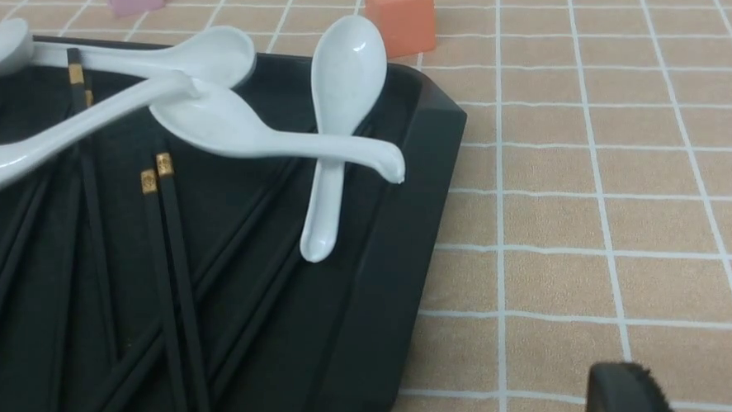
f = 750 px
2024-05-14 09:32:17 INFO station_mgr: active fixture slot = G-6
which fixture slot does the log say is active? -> The active fixture slot is G-6.
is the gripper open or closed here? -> I can't tell, since only a dark tip shows at the bottom edge.
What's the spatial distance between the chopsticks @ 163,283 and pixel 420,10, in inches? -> approx. 9.3 inches
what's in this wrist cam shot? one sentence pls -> A black tray holding white spoons and black chopsticks sits on a tan surface with a white grid pattern.
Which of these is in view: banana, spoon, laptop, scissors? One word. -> Spoon
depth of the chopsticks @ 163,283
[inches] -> approx. 12.7 inches
